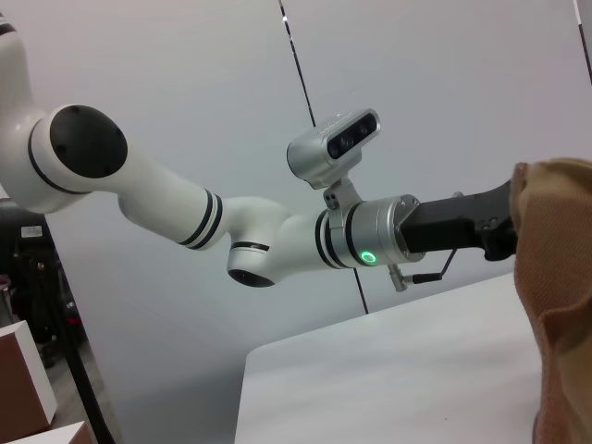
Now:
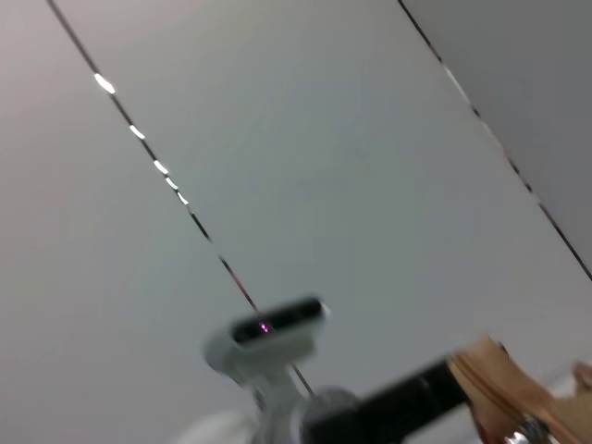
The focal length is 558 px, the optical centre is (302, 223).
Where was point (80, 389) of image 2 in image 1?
[139, 129]
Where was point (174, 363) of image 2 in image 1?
[226, 135]
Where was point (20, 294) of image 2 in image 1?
[108, 26]
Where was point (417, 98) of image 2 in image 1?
out of view
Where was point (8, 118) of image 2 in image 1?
out of view
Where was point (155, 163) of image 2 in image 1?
out of view
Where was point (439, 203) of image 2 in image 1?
[508, 70]
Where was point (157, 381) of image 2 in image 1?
[208, 146]
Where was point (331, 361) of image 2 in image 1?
[362, 180]
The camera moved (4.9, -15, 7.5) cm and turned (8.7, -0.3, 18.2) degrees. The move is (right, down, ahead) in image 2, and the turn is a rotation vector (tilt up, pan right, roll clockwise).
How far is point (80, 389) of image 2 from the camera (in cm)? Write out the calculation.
Match in image 1: (139, 129)
Lens distortion: small
Without the rotation = (139, 129) rotated by (-8.7, 0.3, -18.2) degrees = (135, 268)
Shift in y = 268 − 389 = -121 px
Pixels from centre = 268 − 223 = 45 px
Depth = (focal length × move down − pixels from centre × move ahead) / shift = (558 × (-15) − 45 × 7.5) / (-121) = (-8370 − 337.5) / (-121) = -8707.5 / (-121) = 72.0 cm
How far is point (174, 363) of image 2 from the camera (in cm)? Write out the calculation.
Match in image 1: (226, 135)
Lens distortion: small
Without the rotation = (226, 135) rotated by (-8.7, 0.3, -18.2) degrees = (219, 246)
Shift in y = 246 − 363 = -117 px
Pixels from centre = 246 − 223 = 23 px
Depth = (focal length × move down − pixels from centre × move ahead) / shift = (558 × (-15) − 23 × 7.5) / (-117) = (-8370 − 172.5) / (-117) = -8542.5 / (-117) = 73.0 cm
